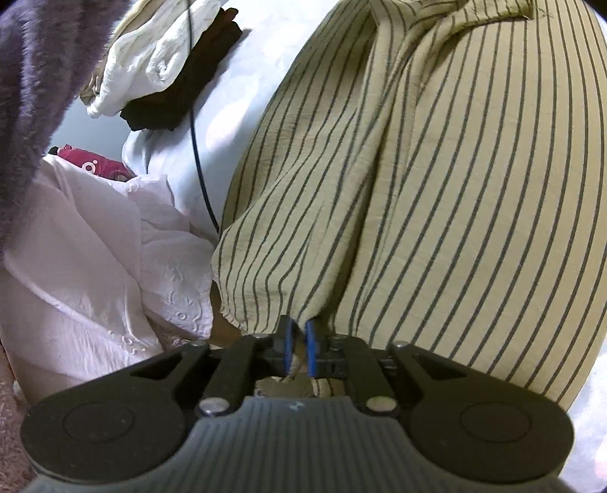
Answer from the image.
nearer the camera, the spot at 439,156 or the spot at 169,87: the spot at 439,156
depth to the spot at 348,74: 206 millimetres
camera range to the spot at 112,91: 302 millimetres
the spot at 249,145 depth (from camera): 250 millimetres
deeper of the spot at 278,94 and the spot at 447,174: the spot at 278,94
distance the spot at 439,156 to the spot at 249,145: 171 millimetres
